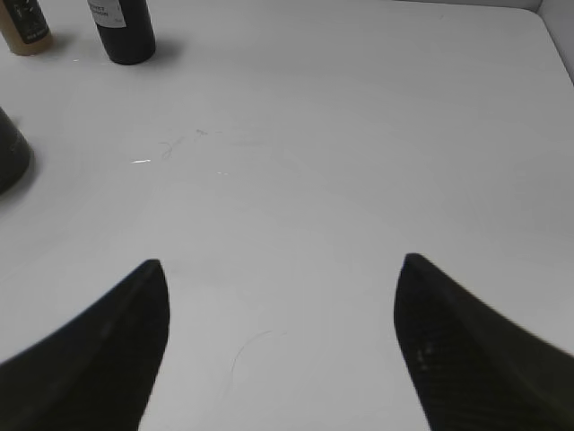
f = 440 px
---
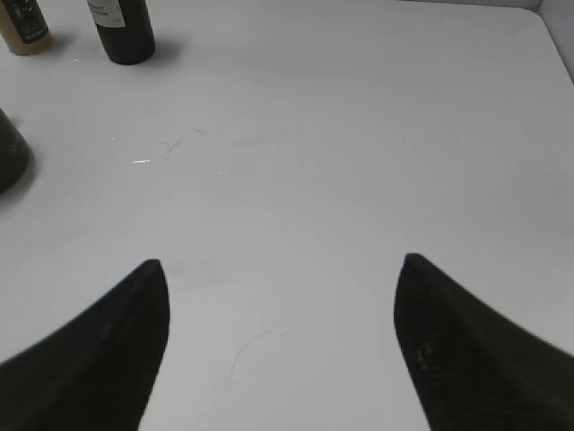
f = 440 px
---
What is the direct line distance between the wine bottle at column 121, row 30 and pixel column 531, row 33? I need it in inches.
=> 19.6
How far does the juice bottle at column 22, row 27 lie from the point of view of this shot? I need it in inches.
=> 19.9
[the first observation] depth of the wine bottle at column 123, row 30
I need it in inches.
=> 19.1
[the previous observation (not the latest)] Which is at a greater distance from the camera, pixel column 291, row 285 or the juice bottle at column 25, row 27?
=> juice bottle at column 25, row 27
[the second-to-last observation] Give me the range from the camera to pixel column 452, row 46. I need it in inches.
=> 21.6
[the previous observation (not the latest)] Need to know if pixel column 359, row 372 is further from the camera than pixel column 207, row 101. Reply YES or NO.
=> NO
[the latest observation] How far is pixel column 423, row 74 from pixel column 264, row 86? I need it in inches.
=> 7.3
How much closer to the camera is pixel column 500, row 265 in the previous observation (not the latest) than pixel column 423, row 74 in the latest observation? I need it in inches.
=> 6.1
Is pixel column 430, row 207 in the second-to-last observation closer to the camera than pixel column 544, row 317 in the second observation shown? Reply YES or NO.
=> NO
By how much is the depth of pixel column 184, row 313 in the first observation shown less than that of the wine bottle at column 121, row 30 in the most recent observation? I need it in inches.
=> 6.1
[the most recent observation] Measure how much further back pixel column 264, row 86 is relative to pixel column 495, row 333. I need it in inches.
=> 16.4
